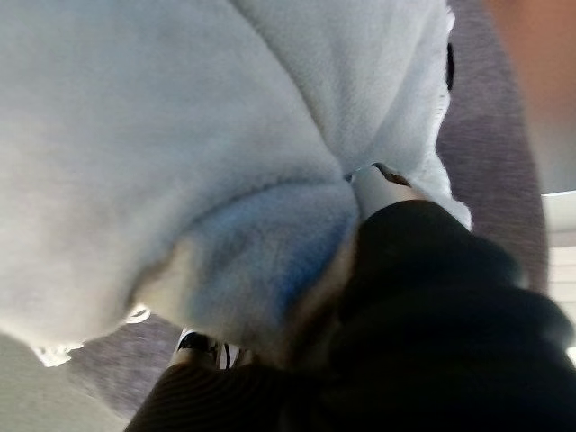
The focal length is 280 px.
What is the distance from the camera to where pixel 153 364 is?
239mm

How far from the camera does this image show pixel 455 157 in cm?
67.3

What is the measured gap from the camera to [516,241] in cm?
59.4

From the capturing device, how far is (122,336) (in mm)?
240
